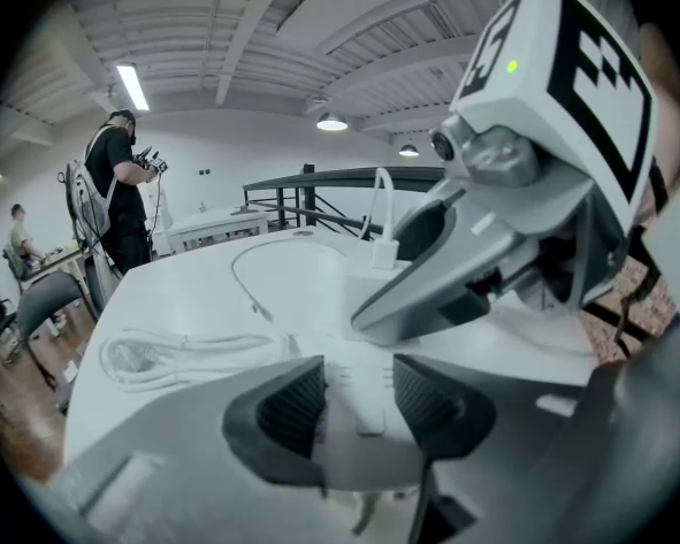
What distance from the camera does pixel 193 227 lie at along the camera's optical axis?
0.740 m

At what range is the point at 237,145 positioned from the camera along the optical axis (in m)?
2.538

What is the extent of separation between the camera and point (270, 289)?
250 mm

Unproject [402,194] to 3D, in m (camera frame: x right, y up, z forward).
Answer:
(1.915, 2.412, 4.924)

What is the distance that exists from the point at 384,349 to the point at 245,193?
8.702ft

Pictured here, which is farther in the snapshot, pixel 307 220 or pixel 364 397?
pixel 307 220

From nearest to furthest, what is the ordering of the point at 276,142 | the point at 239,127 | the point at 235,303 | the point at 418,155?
the point at 235,303, the point at 239,127, the point at 276,142, the point at 418,155

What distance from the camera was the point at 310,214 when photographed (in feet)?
3.242

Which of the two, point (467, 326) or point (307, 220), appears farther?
point (307, 220)

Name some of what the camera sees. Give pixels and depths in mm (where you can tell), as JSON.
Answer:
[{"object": "person", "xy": [119, 193]}, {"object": "power strip", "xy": [368, 377], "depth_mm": 107}]

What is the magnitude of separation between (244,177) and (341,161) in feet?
7.562

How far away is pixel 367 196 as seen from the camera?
4736 millimetres

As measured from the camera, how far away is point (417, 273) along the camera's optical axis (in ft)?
0.300

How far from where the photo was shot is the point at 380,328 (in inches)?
4.23

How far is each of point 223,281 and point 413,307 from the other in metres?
0.298

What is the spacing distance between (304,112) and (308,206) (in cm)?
224.6

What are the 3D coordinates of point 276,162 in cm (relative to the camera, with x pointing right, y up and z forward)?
(-130.0, 220.5, 307.4)

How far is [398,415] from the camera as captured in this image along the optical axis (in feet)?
0.279
